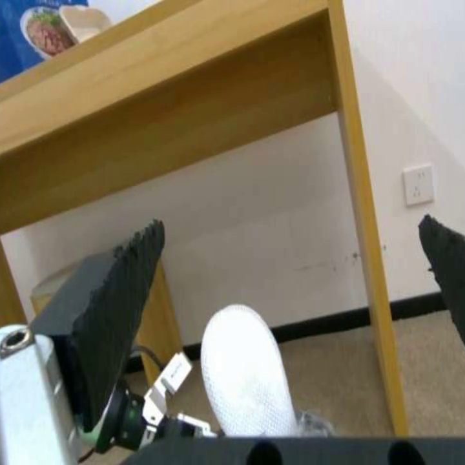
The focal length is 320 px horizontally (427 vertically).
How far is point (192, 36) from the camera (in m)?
0.615
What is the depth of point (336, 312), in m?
1.147
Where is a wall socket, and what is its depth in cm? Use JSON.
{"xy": [417, 176], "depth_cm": 101.8}
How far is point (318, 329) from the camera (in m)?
1.167
